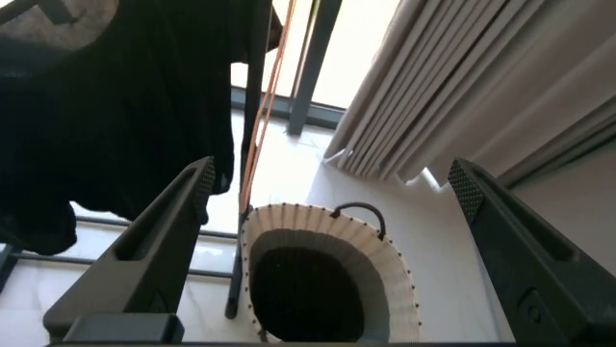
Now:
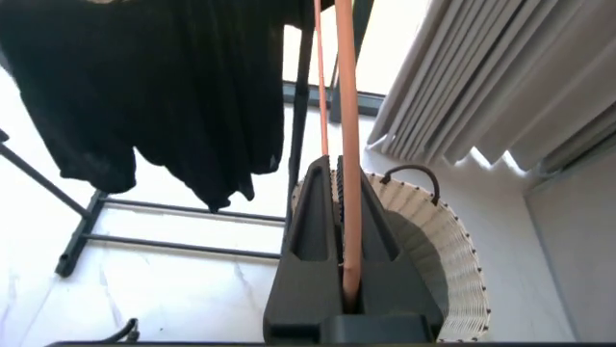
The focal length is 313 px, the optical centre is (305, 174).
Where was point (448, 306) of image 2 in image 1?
[388, 333]
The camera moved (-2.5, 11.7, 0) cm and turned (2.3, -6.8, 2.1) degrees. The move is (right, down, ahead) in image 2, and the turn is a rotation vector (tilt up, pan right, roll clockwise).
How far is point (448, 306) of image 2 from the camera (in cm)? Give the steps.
In image 1: (388, 333)
Lens distortion: small
With the camera's turn undone = (388, 333) rotated by (-2.3, 6.8, -2.1) degrees = (438, 352)
Disparity in y = 352 − 306 = 46 px
Pixels from centre = 352 − 174 = 178 px
Depth = (focal length × move down − pixels from centre × move ahead) ÷ disparity = (313 × 11.7 − 178 × 0) ÷ 46 = (3662.1 − 0) ÷ 46 = 3662.1 ÷ 46 = 79.6 cm
